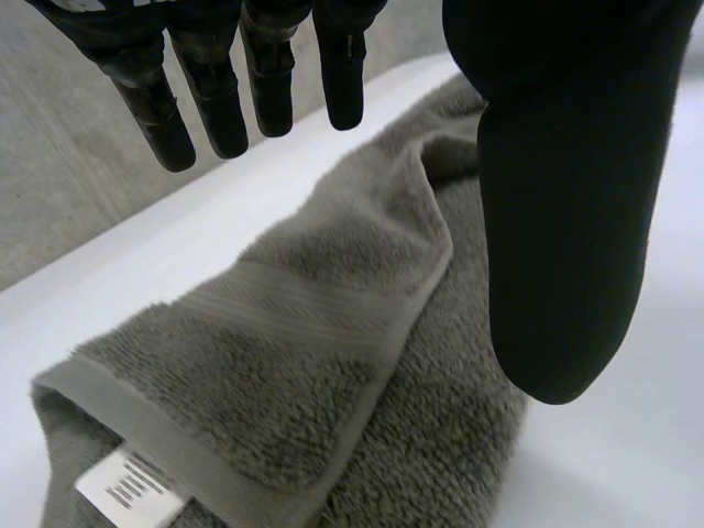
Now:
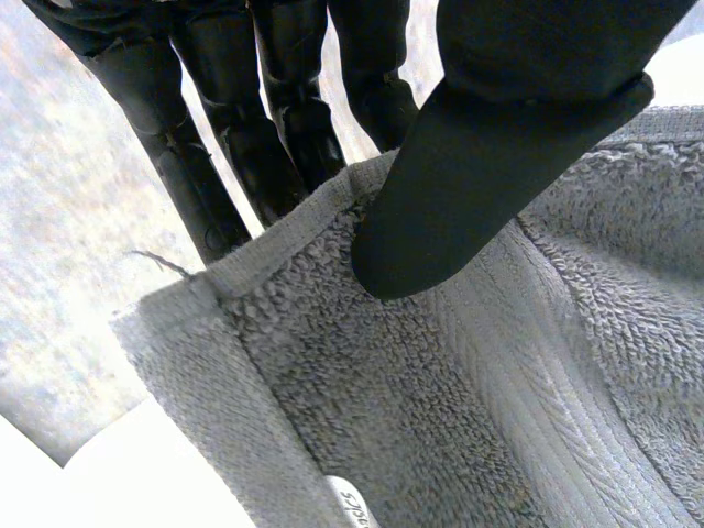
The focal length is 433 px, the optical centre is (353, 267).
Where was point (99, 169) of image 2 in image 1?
out of view
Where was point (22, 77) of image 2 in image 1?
out of view
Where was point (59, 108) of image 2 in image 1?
out of view
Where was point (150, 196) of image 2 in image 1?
out of view
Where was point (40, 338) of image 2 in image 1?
out of view
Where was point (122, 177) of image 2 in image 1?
out of view
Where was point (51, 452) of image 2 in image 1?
out of view
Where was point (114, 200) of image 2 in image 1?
out of view
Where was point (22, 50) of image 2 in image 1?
out of view
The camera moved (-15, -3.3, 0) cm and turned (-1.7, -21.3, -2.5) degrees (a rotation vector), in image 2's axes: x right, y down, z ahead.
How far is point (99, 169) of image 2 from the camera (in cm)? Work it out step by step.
Same point in image 1: out of view, so can't triangulate
Depth by eye: about 51.7 cm
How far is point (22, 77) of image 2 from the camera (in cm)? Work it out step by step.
Same point in image 1: out of view, so can't triangulate
Depth by eye: about 47.2 cm
